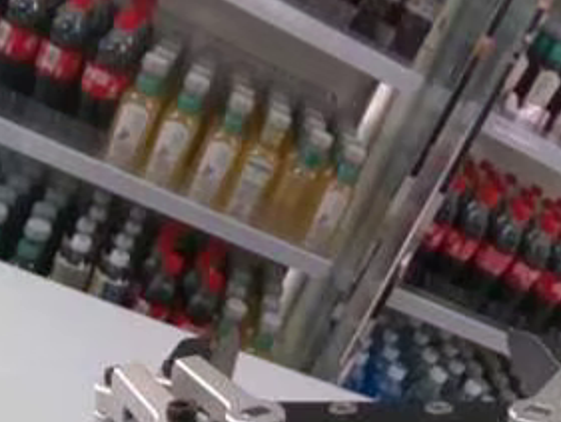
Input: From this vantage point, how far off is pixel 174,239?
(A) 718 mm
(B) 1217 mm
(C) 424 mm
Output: B
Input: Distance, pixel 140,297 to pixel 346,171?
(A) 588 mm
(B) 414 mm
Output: B
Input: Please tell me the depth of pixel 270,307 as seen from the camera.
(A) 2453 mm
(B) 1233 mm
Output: B
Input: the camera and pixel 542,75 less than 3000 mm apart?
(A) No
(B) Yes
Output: B
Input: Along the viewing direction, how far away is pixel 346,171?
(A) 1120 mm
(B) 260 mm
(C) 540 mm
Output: A
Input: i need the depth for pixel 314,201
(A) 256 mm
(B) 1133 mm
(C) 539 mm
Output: B
